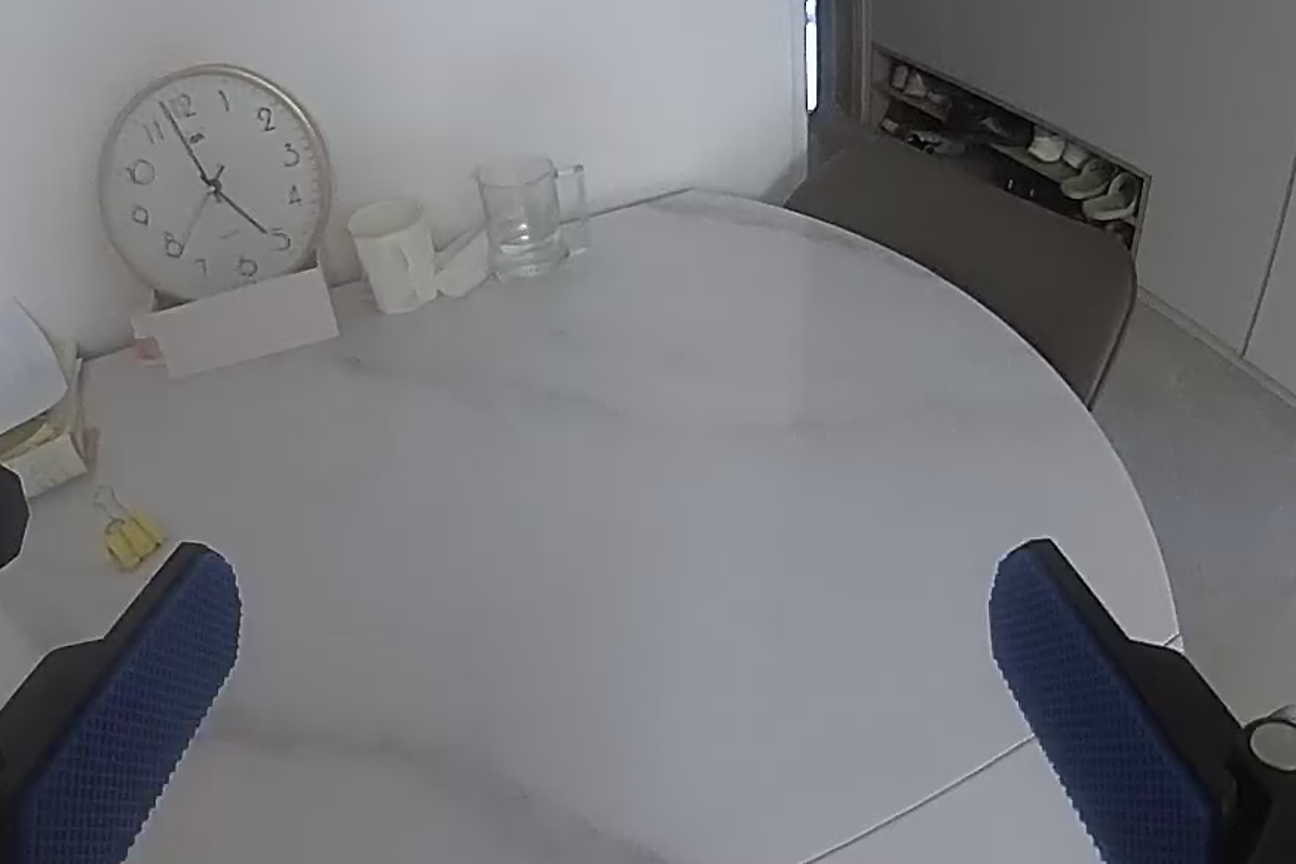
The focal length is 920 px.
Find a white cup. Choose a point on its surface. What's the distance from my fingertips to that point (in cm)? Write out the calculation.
Where the fingertips would meet: at (620, 548), depth: about 12.9 cm
White cup: at (395, 245), depth: about 91.2 cm
Ahead = object depth - fingertip depth = 91.2 - 12.9 = 78.3 cm
Right of the fingertips: about -22.1 cm
Down from the fingertips: about -8.7 cm
Distance = sqrt(ahead^2 + right^2 + down^2) = sqrt(78.3^2 + (-22.1)^2 + (-8.7)^2) = 81.8 cm
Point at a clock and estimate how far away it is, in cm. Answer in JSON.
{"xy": [214, 184], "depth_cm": 89.0}
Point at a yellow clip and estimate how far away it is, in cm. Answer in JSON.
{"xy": [132, 533], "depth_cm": 68.0}
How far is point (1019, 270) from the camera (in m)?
0.854
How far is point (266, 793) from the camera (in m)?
0.496
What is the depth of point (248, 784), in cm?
50.2
